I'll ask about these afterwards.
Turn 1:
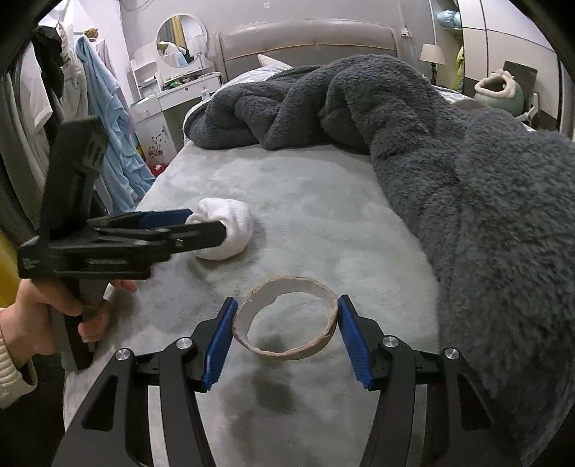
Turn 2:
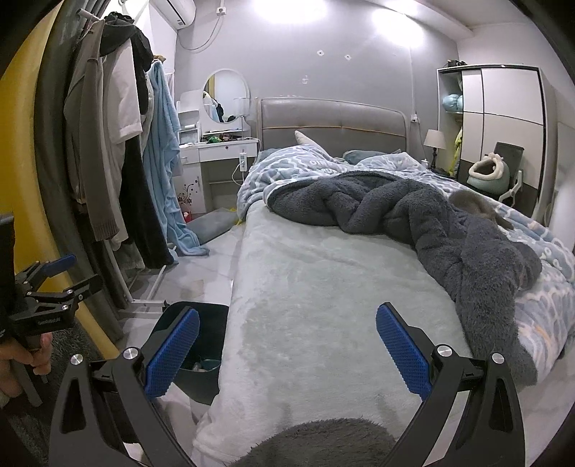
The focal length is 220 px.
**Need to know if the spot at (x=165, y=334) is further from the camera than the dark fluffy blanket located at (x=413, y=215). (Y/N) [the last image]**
N.

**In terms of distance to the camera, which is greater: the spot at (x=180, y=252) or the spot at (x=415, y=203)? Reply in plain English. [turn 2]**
Measured from the camera, the farther of the spot at (x=180, y=252) and the spot at (x=415, y=203) is the spot at (x=180, y=252).

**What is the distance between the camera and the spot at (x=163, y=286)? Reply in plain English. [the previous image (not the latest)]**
The distance from the camera to the spot at (x=163, y=286) is 177 millimeters.

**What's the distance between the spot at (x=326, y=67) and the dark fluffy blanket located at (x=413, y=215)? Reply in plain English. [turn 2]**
In the real scene, the spot at (x=326, y=67) and the dark fluffy blanket located at (x=413, y=215) are separated by 1994 millimeters, point to point.

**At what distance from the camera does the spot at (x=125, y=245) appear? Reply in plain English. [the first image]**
The spot at (x=125, y=245) has a depth from the camera of 94 millimeters.

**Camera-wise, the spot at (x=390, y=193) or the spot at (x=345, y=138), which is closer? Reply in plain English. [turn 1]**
Of the spot at (x=390, y=193) and the spot at (x=345, y=138), the lower depth value goes to the spot at (x=390, y=193).

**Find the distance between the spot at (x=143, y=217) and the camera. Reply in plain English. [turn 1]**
Judging by eye, the spot at (x=143, y=217) is 184 millimeters from the camera.

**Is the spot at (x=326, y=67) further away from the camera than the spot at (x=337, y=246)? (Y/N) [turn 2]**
Y.

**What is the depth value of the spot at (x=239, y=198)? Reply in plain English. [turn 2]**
The camera is separated from the spot at (x=239, y=198) by 1042 millimeters.

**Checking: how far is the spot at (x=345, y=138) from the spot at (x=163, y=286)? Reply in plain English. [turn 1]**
The actual distance between the spot at (x=345, y=138) and the spot at (x=163, y=286) is close to 310 millimeters.

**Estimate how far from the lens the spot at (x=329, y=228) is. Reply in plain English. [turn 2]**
The camera is separated from the spot at (x=329, y=228) by 563 millimeters.

